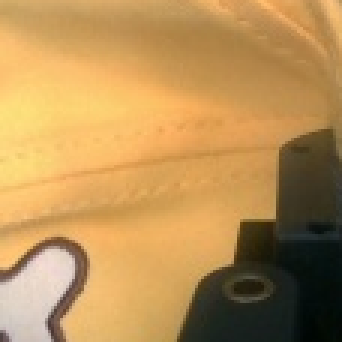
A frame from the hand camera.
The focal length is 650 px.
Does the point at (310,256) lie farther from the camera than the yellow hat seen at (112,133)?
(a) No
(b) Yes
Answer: (a)
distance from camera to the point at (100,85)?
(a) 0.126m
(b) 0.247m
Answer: (a)
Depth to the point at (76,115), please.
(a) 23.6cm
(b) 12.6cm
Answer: (b)
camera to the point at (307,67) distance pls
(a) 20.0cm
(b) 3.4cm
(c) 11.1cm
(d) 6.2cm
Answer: (c)
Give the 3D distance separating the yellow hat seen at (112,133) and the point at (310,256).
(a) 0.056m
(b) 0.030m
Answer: (a)
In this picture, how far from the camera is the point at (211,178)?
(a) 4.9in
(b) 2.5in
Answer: (a)
